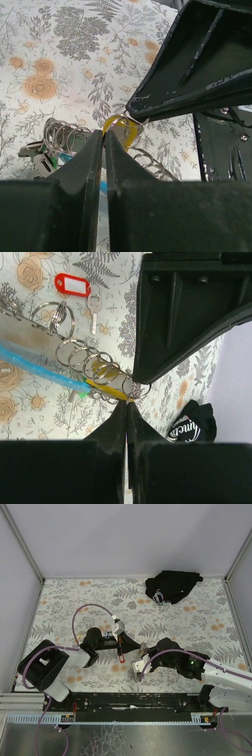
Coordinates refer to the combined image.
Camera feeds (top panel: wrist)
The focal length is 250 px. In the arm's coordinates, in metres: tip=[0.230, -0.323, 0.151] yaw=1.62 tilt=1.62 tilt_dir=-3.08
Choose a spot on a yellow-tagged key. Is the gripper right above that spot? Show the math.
Yellow-tagged key: pixel (123, 129)
Where the gripper would land: (68, 210)
Offset right in the picture ≈ 0.016 m
Offset up in the picture ≈ 0.010 m
Picture right, in the arm's axes = (cos(yaw), sin(yaw)) = (cos(1.62), sin(1.62)) = (-0.049, 0.999)
Picture up, in the arm's axes = (-sin(yaw), cos(yaw)) = (-0.999, -0.049)
Move = offset right × picture right + offset up × picture up = 0.016 × (-0.049, 0.999) + 0.010 × (-0.999, -0.049) = (-0.011, 0.015) m
Goal = tip + move = (0.230, -0.323) + (-0.011, 0.015) = (0.219, -0.308) m
Distance to move = √((-0.011)² + 0.015²) = 0.019 m
Lined up (within 0.02 m)? 0.019 < 0.02, so yes
